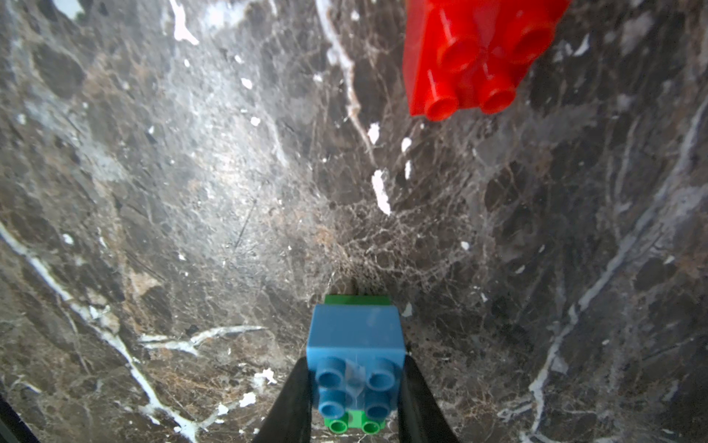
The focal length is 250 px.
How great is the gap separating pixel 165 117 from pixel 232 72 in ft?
0.105

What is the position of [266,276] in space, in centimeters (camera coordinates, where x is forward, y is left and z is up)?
(12.1, 4.1, -2.2)

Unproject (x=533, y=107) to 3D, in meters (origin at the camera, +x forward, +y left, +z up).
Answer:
(0.091, -0.067, 0.041)

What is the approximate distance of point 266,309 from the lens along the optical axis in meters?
0.128

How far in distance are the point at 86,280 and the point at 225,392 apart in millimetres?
93

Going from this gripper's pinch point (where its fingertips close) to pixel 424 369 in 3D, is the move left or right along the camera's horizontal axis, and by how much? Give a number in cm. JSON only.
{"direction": "right", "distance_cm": 4.1}

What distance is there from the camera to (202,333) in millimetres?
135

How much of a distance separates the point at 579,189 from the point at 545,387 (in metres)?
0.109

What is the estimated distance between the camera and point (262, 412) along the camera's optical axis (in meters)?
0.157

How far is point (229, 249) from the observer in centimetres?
11.6

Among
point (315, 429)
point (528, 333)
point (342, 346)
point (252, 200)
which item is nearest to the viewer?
point (342, 346)

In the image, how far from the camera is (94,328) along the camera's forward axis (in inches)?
5.34

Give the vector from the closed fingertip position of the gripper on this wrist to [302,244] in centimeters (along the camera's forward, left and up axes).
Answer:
(1.9, 2.3, 4.3)

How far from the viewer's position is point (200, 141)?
9.9 centimetres

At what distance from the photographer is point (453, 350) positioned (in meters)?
0.134

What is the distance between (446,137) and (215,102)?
8.9 cm

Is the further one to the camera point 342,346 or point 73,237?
point 73,237

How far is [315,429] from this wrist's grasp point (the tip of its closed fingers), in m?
0.100

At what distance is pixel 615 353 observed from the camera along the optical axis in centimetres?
13.1

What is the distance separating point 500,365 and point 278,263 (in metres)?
0.130

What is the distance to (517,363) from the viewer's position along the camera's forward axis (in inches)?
5.34

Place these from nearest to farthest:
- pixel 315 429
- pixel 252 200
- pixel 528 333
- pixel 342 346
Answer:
1. pixel 342 346
2. pixel 252 200
3. pixel 528 333
4. pixel 315 429

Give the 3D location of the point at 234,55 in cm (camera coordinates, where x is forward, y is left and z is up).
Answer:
(8.8, 4.1, 5.7)

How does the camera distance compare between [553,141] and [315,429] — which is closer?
[553,141]

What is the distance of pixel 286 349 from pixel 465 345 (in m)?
0.097

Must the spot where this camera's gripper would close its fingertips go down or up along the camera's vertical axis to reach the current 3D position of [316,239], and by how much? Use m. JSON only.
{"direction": "up", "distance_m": 0.046}
